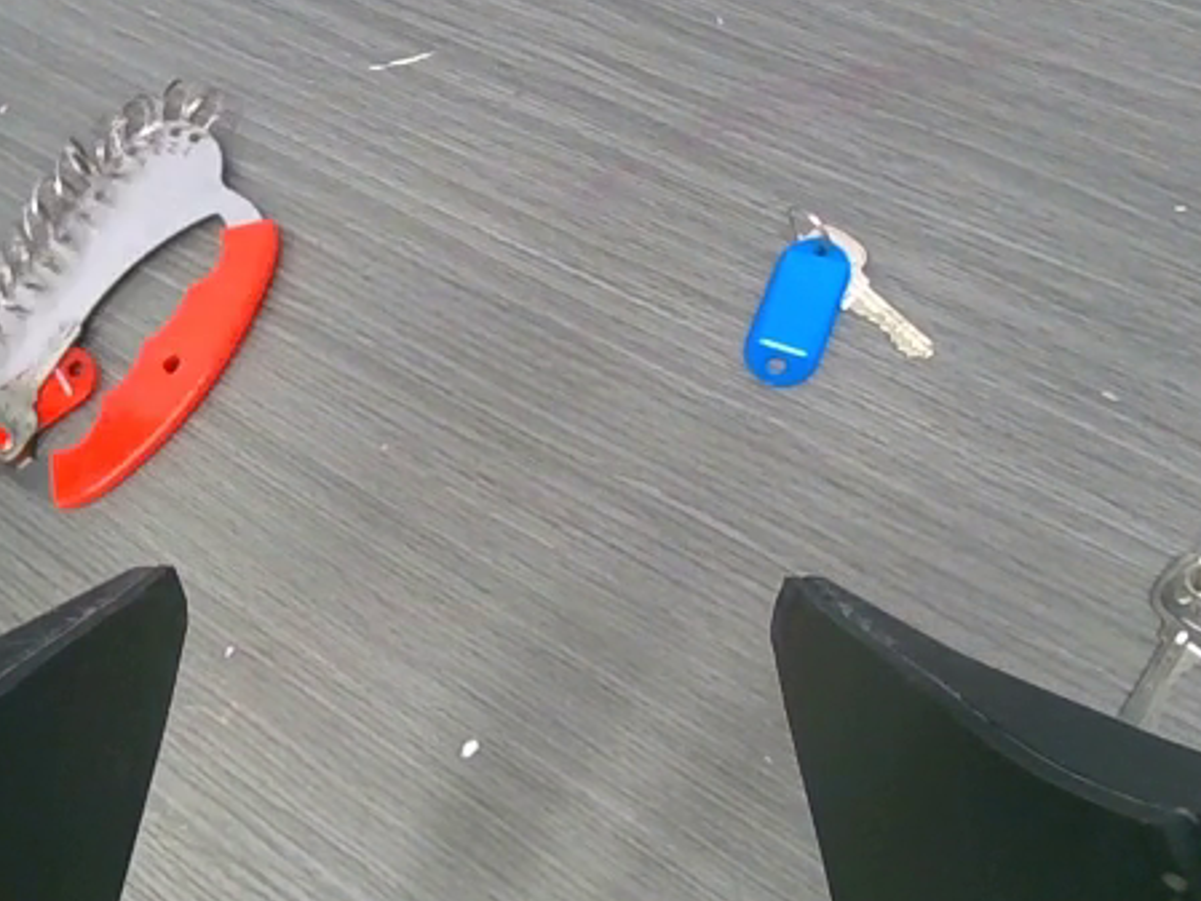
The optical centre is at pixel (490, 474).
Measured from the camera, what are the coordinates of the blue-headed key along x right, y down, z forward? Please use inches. [3.6, -1.9, 12.3]
